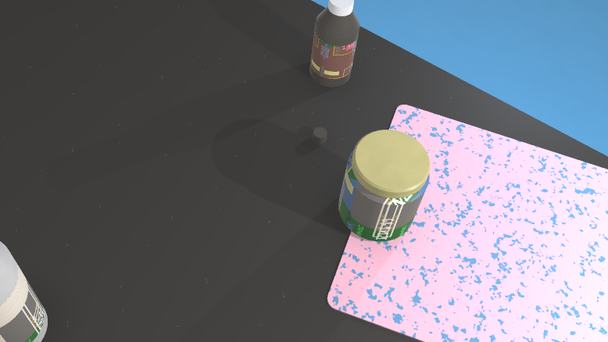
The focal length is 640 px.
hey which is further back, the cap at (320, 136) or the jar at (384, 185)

Probably the cap.

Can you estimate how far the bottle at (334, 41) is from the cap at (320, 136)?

Somewhere around 11.8 cm.

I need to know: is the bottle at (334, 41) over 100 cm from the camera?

no

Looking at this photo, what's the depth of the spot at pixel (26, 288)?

That's 57.5 cm.

